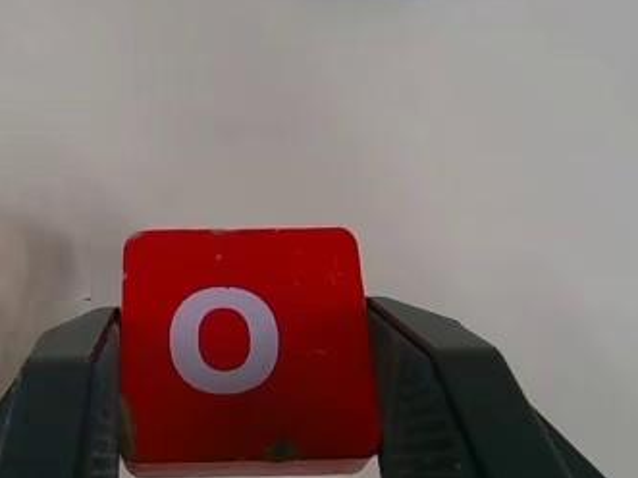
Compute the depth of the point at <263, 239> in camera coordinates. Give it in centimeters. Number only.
10.3

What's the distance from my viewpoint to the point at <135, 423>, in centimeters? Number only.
9.2

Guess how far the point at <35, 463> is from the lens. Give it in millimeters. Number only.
62

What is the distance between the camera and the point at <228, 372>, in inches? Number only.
3.7

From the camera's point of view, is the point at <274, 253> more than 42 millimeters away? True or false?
true

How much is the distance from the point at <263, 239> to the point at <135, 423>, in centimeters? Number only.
3.0

